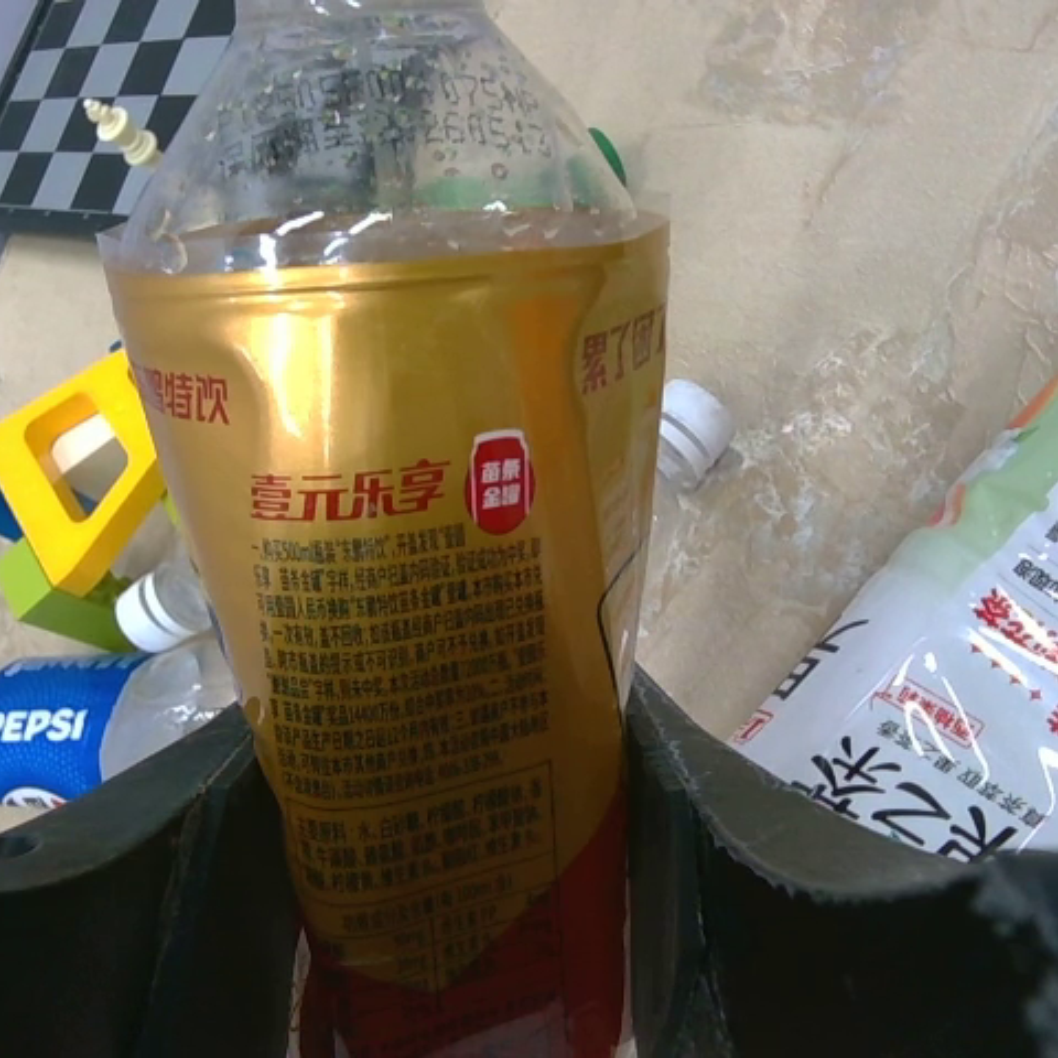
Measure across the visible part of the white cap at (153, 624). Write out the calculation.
Actual size ≈ 2.8 cm
Opposite edges: (128, 590), (170, 646)
Apparent size = √((170 − 128)² + (646 − 590)²) = 70 px
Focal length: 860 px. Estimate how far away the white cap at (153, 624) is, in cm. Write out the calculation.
Distance from the camera = focal length × actual size ÷ apparent size = 860 × 2.8 ÷ 70 = 34.4 cm
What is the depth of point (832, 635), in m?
0.213
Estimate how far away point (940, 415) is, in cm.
28.1
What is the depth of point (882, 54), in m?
0.323
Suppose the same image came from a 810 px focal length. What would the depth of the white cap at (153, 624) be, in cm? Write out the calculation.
Distance from the camera = focal length × actual size ÷ apparent size = 810 × 2.8 ÷ 70 = 32.4 cm
